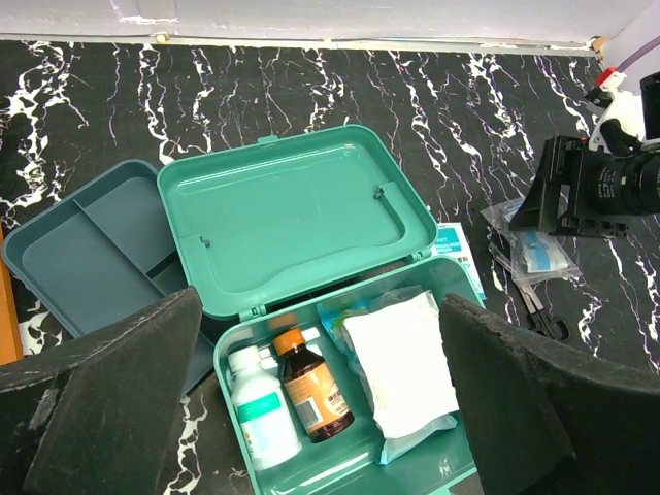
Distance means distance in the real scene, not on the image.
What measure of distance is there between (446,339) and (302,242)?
223 mm

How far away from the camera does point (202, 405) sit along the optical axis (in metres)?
0.370

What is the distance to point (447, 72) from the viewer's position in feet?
1.962

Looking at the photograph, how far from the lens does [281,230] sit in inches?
14.05

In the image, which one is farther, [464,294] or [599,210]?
[599,210]

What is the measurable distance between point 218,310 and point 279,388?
0.107 m

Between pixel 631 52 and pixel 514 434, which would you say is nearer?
pixel 514 434

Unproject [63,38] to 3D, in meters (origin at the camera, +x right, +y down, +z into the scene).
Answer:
(-0.309, -0.252, 0.475)

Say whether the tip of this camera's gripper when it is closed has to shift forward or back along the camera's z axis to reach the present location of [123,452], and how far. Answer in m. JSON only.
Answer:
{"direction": "back", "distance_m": 0.055}

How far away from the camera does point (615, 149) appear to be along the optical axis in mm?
408

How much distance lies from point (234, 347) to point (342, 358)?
0.116 m

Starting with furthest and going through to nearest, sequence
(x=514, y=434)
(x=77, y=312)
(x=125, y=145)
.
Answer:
1. (x=125, y=145)
2. (x=77, y=312)
3. (x=514, y=434)

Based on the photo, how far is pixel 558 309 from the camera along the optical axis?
49.4 cm

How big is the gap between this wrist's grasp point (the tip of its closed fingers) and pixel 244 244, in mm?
206

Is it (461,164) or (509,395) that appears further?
(461,164)

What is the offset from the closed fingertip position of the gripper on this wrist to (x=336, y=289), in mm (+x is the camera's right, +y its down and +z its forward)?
(14, 14, 194)

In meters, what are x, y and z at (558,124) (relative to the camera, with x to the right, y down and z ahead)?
(0.361, -0.193, 0.613)

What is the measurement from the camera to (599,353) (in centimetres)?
48.5

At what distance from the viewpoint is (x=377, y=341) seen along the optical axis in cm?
36.4

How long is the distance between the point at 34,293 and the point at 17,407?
353mm

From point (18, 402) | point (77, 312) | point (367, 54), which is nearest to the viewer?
point (18, 402)

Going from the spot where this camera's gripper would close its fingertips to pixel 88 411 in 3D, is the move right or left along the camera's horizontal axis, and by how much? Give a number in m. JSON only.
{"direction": "left", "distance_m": 0.045}

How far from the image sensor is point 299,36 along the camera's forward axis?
1.838ft

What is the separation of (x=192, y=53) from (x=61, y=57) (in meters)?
0.148

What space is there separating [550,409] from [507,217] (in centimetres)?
49.3

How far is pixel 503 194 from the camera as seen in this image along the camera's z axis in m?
0.538

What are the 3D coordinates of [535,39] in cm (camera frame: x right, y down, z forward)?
(36.5, -36.1, 68.4)
